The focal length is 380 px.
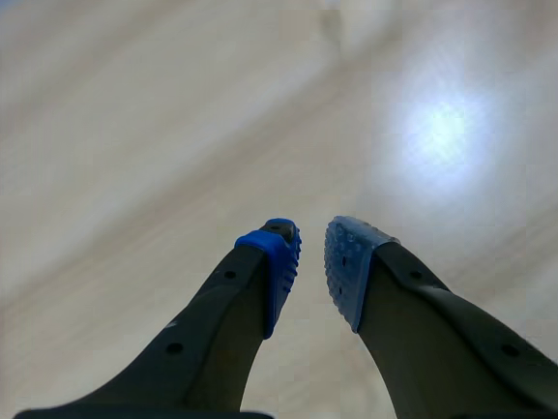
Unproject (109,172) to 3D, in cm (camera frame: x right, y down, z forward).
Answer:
(-12.9, -2.8, 29.2)

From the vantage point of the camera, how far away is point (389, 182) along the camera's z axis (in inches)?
8.11

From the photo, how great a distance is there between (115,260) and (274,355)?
0.131 meters

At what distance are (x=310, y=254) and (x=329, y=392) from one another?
0.226 feet

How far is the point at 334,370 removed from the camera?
0.581 feet

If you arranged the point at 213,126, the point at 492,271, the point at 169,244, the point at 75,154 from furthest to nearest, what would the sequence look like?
the point at 75,154 → the point at 213,126 → the point at 169,244 → the point at 492,271

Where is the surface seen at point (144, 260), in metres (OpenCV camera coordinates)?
(-0.087, 0.033, 0.245)

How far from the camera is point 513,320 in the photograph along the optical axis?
15.9 cm

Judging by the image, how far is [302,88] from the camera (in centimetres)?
25.6

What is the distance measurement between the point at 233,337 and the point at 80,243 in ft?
0.755

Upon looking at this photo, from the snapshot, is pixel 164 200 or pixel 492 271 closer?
pixel 492 271

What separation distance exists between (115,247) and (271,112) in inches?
5.50

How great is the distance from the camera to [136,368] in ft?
0.215

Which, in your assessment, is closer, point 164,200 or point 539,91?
point 539,91

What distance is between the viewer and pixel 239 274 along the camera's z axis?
0.096m

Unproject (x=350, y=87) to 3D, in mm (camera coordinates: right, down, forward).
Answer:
(45, -77, 242)

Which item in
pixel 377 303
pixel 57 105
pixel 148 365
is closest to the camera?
pixel 148 365

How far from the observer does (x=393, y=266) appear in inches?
3.78

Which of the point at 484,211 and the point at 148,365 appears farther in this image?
the point at 484,211

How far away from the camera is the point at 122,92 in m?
0.328

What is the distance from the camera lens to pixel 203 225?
239 mm

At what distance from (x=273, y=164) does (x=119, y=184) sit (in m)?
0.123

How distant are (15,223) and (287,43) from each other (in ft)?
0.849
